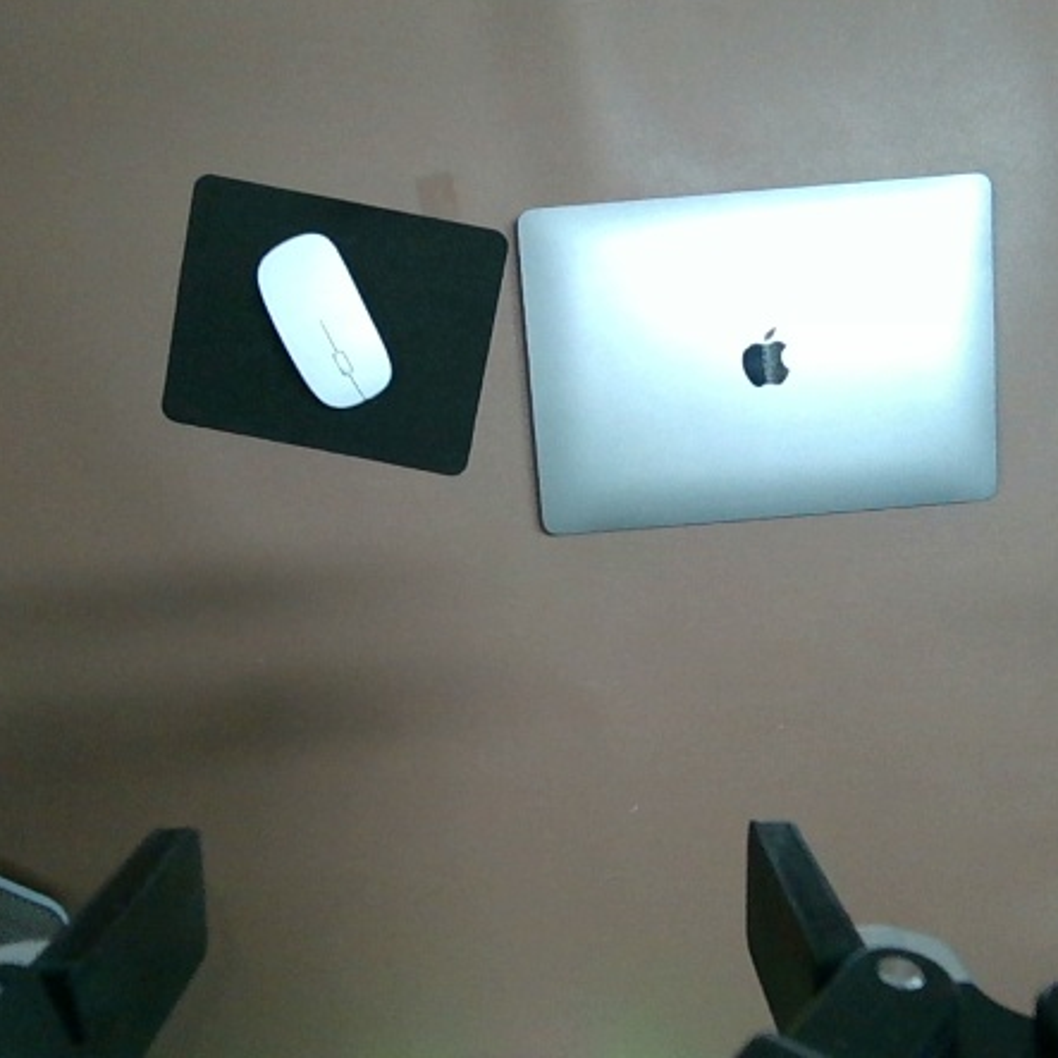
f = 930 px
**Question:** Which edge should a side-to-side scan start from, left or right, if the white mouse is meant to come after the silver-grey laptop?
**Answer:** Right.

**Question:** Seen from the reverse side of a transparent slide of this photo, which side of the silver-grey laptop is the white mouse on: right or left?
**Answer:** Right.

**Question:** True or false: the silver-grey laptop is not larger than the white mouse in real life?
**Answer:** False.

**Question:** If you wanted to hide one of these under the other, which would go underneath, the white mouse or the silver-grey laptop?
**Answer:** The white mouse.

